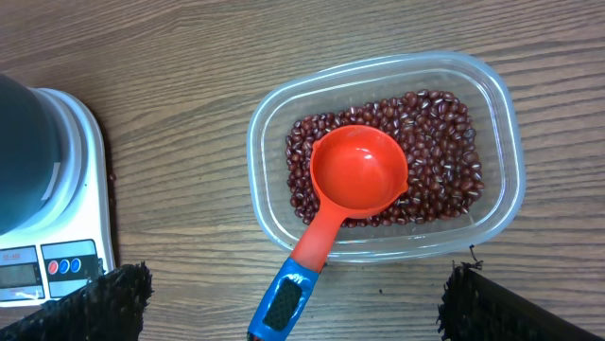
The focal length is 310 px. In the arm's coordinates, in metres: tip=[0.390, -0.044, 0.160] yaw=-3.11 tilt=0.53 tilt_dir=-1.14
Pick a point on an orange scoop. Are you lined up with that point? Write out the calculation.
Orange scoop: at (357, 157)
Where the gripper would land: (334, 235)
Gap right in the image ≈ 0.013 m
Gap up in the image ≈ 0.051 m
Image right, in the arm's axes = (cos(yaw), sin(yaw)) = (cos(-3.11), sin(-3.11)) = (-1.000, -0.032)
Image up, in the arm's axes = (-sin(yaw), cos(yaw)) = (0.032, -1.000)
Move = gap right × image right + gap up × image up = 0.013 × (-1.000, -0.032) + 0.051 × (0.032, -1.000) = (-0.011, -0.051) m
Goal = tip + move = (0.390, -0.044) + (-0.011, -0.051) = (0.379, -0.095) m
Distance to move = √((-0.011)² + (-0.051)²) = 0.052 m
Lined up (within 0.02 m)? 0.052 ≥ 0.02, so no
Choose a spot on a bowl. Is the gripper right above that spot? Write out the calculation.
Bowl: at (355, 83)
Where the gripper would land: (334, 235)
Gap right in the image ≈ 0.013 m
Gap up in the image ≈ 0.096 m
Image right, in the arm's axes = (cos(yaw), sin(yaw)) = (cos(-3.11), sin(-3.11)) = (-1.000, -0.032)
Image up, in the arm's axes = (-sin(yaw), cos(yaw)) = (0.032, -1.000)
Move = gap right × image right + gap up × image up = 0.013 × (-1.000, -0.032) + 0.096 × (0.032, -1.000) = (-0.010, -0.096) m
Goal = tip + move = (0.390, -0.044) + (-0.010, -0.096) = (0.380, -0.140) m
Distance to move = √((-0.010)² + (-0.096)²) = 0.097 m
Lined up (within 0.02 m)? 0.097 ≥ 0.02, so no
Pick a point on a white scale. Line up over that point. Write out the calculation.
White scale: at (55, 250)
Where the gripper would land: (334, 235)
Gap right in the image ≈ -0.284 m
Gap up in the image ≈ -0.037 m
Image right, in the arm's axes = (cos(yaw), sin(yaw)) = (cos(-3.11), sin(-3.11)) = (-1.000, -0.032)
Image up, in the arm's axes = (-sin(yaw), cos(yaw)) = (0.032, -1.000)
Move = gap right × image right + gap up × image up = -0.284 × (-1.000, -0.032) + (-0.037) × (0.032, -1.000) = (0.283, 0.046) m
Goal = tip + move = (0.390, -0.044) + (0.283, 0.046) = (0.673, 0.002) m
Distance to move = √(0.283² + 0.046²) = 0.287 m
Lined up already (within 0.02 m)? 0.287 ≥ 0.02, so no
